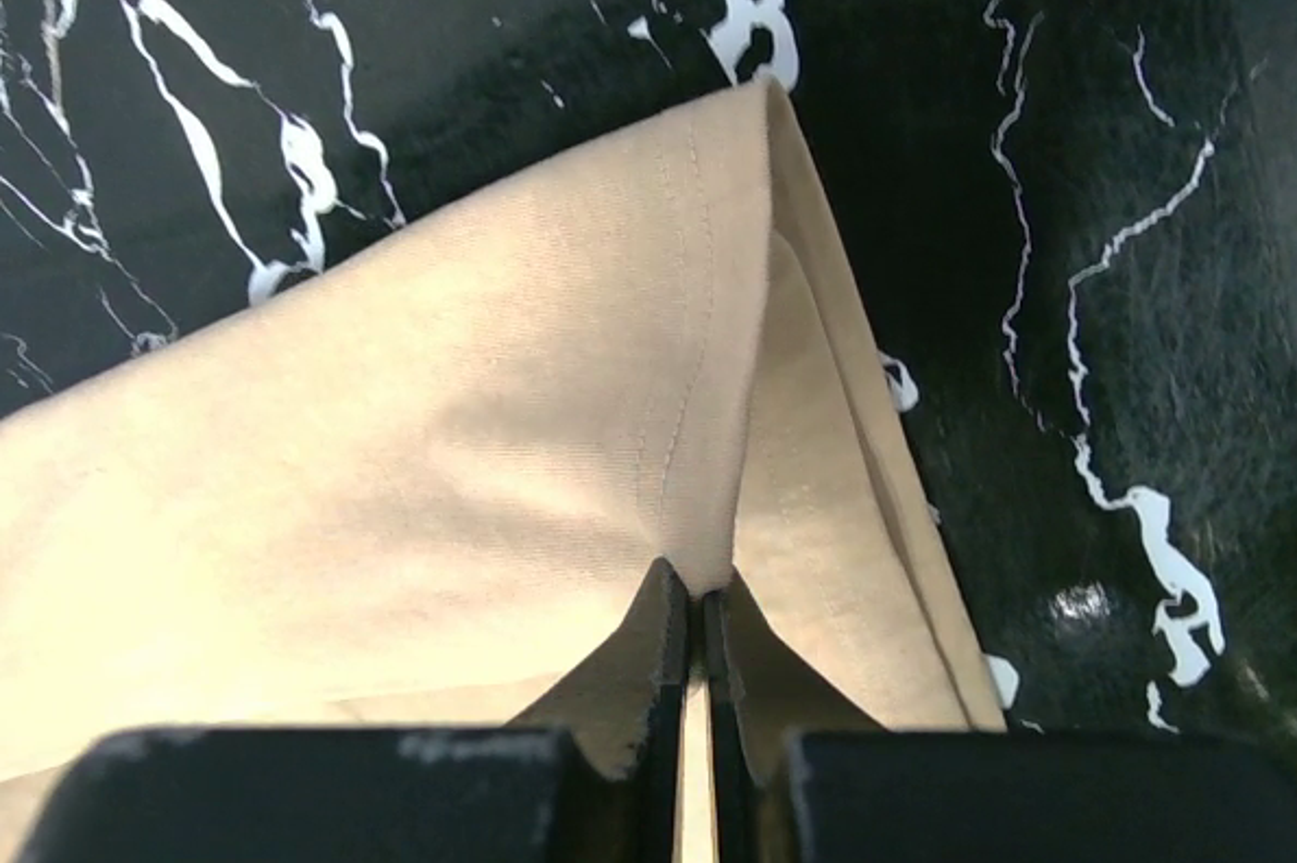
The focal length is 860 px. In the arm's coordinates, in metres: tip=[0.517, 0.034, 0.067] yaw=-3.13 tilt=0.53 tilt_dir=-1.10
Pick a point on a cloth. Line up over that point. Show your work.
Cloth: at (548, 436)
Where the gripper would land: (754, 469)
Offset right in the image ≈ -0.044 m
Offset up in the image ≈ 0.009 m
Image right, in the arm's axes = (cos(yaw), sin(yaw)) = (cos(-3.13), sin(-3.13)) = (-1.000, -0.012)
Image up, in the arm's axes = (-sin(yaw), cos(yaw)) = (0.012, -1.000)
Move = offset right * image right + offset up * image up = -0.044 * (-1.000, -0.012) + 0.009 * (0.012, -1.000) = (0.044, -0.008) m
Goal = tip + move = (0.517, 0.034) + (0.044, -0.008) = (0.561, 0.026) m
Distance to move = sqrt(0.044^2 + (-0.008)^2) = 0.045 m
Lined up to begin with (within 0.02 m)? 0.045 >= 0.02, so no
